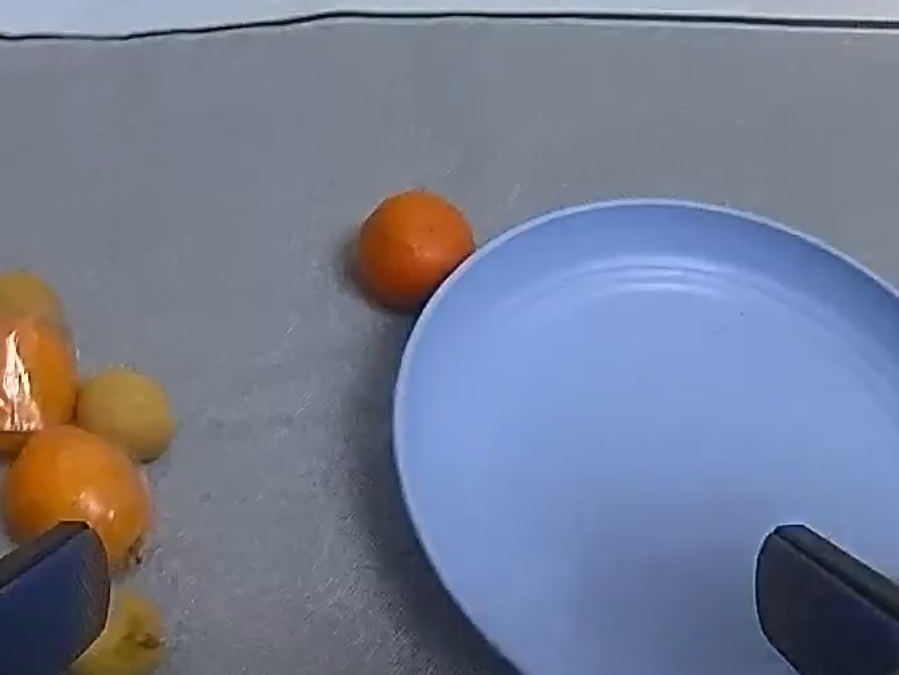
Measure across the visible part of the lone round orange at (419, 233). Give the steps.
Actual span: about 4.2 cm
Edges: (363, 292), (450, 202)
Span in pixels = sqrt((450 - 363)^2 + (292 - 202)^2) = 125 px
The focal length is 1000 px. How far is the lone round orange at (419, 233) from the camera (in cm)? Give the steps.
Depth = focal length * actual span / span in pixels = 1000 * 4.2 / 125 = 33.6 cm
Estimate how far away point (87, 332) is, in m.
0.32
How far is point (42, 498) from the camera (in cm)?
24.2
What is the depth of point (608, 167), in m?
0.40
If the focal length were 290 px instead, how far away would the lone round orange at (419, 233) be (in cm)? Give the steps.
Depth = focal length * actual span / span in pixels = 290 * 4.2 / 125 = 9.7 cm
